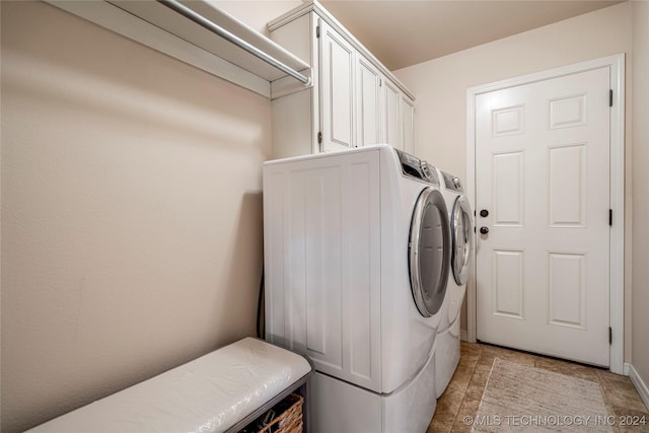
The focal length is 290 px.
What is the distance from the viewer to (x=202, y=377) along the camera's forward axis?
3.34 feet

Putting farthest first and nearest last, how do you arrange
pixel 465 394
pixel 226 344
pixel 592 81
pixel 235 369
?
pixel 592 81 > pixel 465 394 > pixel 226 344 > pixel 235 369

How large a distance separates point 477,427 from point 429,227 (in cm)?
109

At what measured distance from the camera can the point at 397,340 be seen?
1089mm

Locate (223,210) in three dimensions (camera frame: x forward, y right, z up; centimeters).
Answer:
(144, -51, 3)

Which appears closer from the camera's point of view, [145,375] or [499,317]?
[145,375]

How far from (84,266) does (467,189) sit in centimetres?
268

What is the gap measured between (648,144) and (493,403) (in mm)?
1760

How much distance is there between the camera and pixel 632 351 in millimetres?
1957

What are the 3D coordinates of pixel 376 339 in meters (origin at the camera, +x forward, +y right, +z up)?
(1.10, 0.20, -0.47)

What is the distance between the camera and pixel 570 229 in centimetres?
220

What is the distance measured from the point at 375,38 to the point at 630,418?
2970 millimetres

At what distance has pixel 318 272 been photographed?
1.28 meters

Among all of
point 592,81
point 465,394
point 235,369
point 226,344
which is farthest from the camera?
point 592,81

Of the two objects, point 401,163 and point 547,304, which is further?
point 547,304

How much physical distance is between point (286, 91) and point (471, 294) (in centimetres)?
228

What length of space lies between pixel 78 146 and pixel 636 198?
302 cm

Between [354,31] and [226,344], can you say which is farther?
[354,31]

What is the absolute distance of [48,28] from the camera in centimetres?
93

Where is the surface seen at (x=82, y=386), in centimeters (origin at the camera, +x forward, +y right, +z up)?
(99, -83, -59)

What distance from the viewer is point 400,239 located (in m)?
1.08

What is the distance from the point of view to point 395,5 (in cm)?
202

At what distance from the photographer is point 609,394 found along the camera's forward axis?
1746 mm
